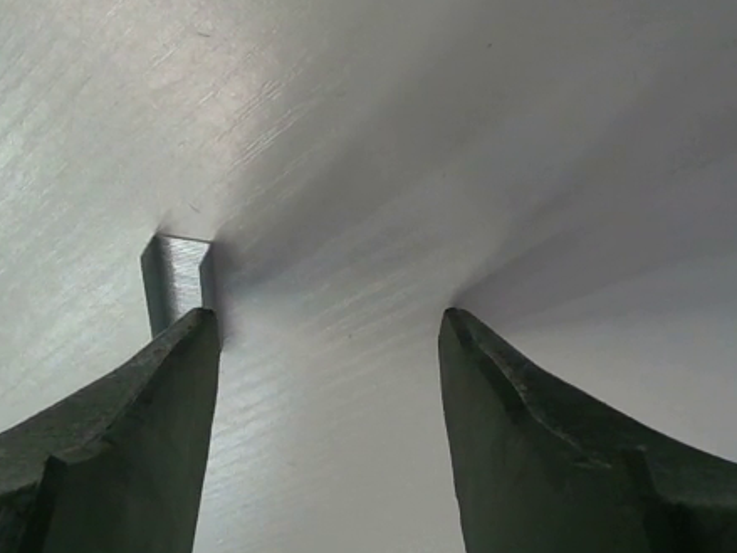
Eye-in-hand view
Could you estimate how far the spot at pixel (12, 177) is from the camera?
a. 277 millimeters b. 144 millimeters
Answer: b
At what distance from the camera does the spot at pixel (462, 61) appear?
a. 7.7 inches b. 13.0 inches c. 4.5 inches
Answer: c
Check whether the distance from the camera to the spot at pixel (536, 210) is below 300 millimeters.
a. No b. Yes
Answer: b
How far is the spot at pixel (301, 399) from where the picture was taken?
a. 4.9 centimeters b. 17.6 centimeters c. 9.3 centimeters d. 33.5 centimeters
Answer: b
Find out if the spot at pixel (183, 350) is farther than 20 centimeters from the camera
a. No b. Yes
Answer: a
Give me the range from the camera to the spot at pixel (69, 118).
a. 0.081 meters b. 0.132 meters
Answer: b
